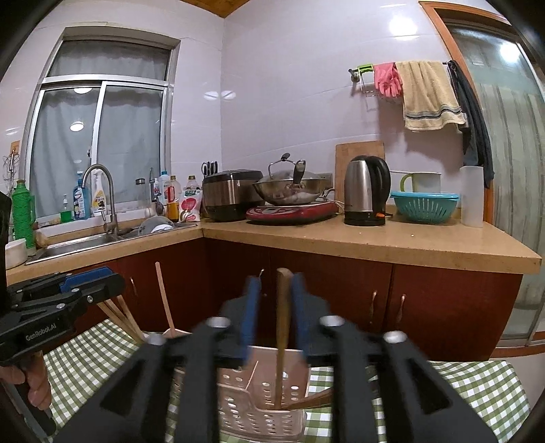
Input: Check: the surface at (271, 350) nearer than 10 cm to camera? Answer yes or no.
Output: No.
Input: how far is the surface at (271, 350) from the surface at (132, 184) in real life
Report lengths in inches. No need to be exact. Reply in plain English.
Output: As the crow flies, the surface at (132, 184) to the surface at (271, 350) is 58 in.
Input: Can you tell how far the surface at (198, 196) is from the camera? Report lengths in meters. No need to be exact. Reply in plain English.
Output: From the lens, the surface at (198, 196) is about 1.10 m away.
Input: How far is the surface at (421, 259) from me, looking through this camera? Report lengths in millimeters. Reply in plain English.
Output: Along the camera's viewing axis, the surface at (421, 259) is 355 mm out.
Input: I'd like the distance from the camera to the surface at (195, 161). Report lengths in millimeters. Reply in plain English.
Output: The camera sees the surface at (195, 161) at a depth of 1394 mm.
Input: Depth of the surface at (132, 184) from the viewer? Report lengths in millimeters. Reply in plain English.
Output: The camera sees the surface at (132, 184) at a depth of 1208 mm.
